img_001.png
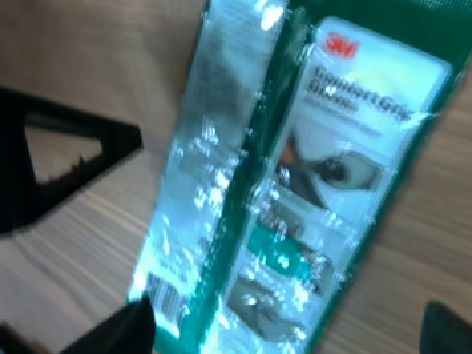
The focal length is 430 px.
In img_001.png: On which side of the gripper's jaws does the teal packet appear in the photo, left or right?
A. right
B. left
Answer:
A. right
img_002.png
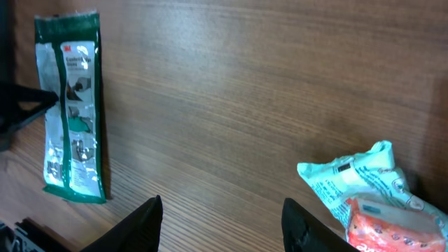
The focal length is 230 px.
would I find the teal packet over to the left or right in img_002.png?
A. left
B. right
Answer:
A. left
